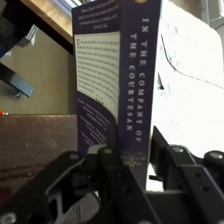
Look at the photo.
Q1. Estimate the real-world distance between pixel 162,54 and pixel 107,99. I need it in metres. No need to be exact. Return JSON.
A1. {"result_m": 1.6}

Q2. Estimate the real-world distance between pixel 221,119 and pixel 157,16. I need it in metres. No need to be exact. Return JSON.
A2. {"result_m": 2.3}

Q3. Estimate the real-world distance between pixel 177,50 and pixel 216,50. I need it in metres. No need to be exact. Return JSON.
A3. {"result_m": 0.7}

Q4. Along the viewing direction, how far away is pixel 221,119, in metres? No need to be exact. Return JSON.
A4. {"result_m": 2.2}

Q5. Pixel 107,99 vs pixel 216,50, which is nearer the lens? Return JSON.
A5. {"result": "pixel 107,99"}

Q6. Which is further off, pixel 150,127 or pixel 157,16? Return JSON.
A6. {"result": "pixel 150,127"}

